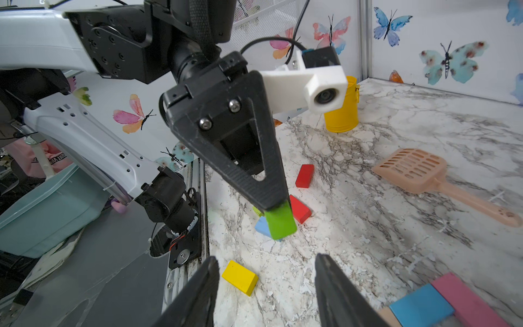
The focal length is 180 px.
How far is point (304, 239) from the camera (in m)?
0.335
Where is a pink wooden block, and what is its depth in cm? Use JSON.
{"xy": [474, 314], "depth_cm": 19.7}
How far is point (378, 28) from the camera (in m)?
0.633
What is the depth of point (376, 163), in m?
0.402
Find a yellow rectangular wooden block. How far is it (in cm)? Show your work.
Pixel: (237, 274)
Opposite edges: (225, 269), (254, 286)
Size in pixels = √((254 - 225)² + (286 - 269)²) = 34 px
True size ≈ 6.0 cm
Distance = focal length × true size / size in pixels = 180 × 6.0 / 34 = 31.8 cm
